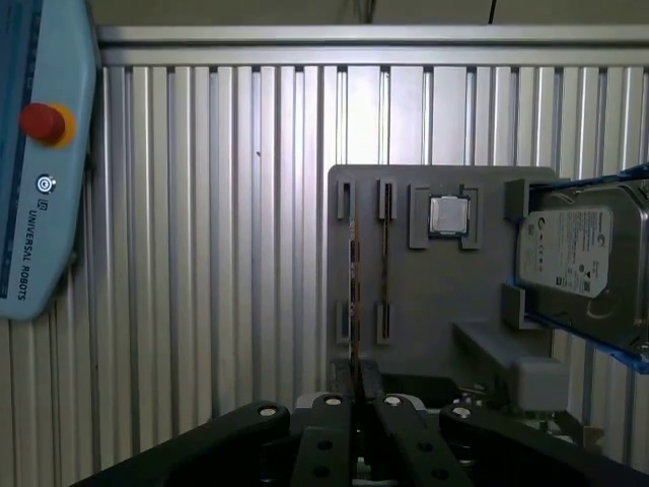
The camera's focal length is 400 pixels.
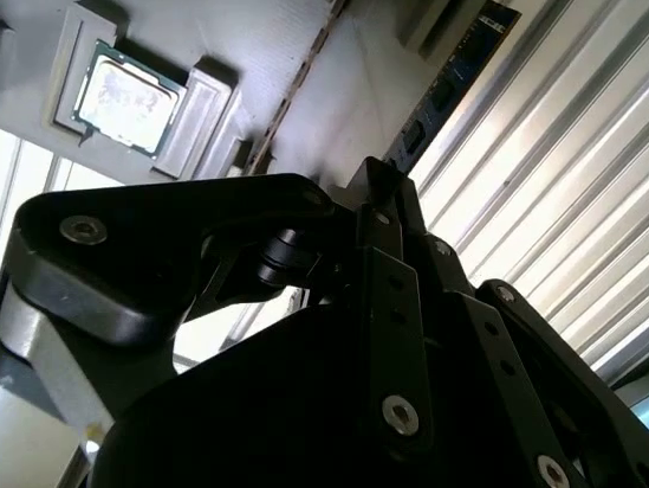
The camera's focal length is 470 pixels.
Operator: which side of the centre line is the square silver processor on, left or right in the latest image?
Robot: Left
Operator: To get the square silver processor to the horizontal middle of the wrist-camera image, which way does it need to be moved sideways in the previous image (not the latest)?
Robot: Left
